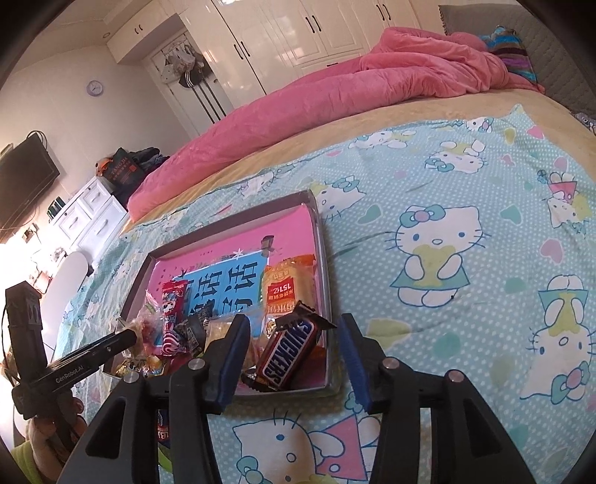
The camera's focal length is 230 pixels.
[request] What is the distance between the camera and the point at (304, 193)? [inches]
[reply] Approximately 10.9in.
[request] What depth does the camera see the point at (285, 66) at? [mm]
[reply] Approximately 1769mm.
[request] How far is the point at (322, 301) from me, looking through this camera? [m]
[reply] Approximately 0.194m.
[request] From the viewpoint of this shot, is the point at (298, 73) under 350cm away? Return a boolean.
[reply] True
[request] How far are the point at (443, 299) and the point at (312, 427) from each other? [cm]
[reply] Approximately 13.9cm.
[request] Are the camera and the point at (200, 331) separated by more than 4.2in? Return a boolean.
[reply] True
